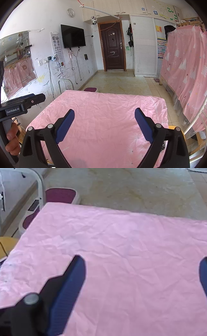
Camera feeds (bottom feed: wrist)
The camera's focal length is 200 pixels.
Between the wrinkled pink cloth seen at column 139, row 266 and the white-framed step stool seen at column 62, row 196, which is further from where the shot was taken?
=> The white-framed step stool.
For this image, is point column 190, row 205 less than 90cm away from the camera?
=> Nope.
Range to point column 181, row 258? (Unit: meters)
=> Approximately 0.33m.
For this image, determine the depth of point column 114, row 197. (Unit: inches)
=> Approximately 72in.
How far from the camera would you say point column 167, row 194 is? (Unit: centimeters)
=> Approximately 187cm.
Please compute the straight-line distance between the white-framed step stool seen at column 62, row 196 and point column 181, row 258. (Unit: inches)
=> Approximately 57in.
